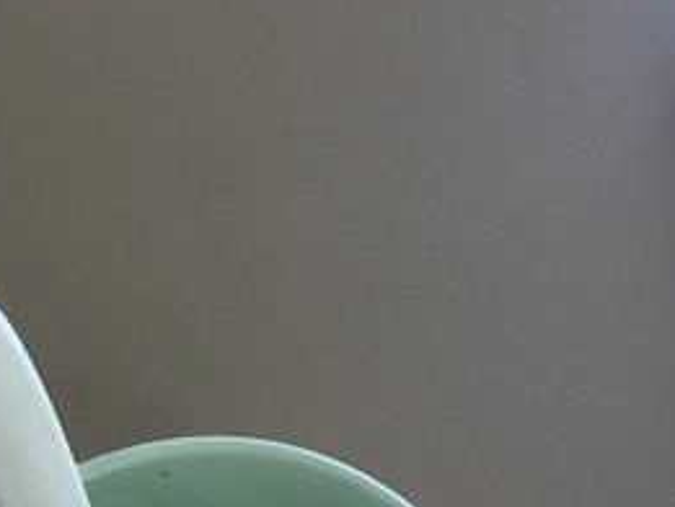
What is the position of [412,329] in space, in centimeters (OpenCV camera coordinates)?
(1.9, 1.9, 30.3)

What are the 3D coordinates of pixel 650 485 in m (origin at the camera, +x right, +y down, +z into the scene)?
(0.082, 0.061, 0.323)

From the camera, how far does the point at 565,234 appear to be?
328 mm

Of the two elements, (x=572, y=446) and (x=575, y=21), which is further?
(x=575, y=21)

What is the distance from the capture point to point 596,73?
345 millimetres

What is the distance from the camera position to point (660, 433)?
1.074 feet

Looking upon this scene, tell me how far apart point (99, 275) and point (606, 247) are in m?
0.14

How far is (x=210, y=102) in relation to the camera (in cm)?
29.2

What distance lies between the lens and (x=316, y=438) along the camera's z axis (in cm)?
28.6

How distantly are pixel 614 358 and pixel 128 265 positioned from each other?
0.14m

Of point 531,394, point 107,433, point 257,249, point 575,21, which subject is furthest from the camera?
point 575,21

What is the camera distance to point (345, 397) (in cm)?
29.1

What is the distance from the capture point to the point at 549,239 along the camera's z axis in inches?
12.83

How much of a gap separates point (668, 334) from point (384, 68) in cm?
10.7

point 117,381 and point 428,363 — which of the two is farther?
point 428,363

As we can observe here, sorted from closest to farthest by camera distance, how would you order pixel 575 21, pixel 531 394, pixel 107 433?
pixel 107 433
pixel 531 394
pixel 575 21

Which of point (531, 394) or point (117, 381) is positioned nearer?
point (117, 381)

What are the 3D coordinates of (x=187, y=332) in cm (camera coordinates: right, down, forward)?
(-3.5, 1.8, 27.7)

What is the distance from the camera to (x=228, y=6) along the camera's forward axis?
0.30 meters

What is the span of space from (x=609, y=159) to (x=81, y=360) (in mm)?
160

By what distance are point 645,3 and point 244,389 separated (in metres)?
0.17

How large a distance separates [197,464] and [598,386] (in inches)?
5.44

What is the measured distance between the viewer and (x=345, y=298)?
0.973 feet
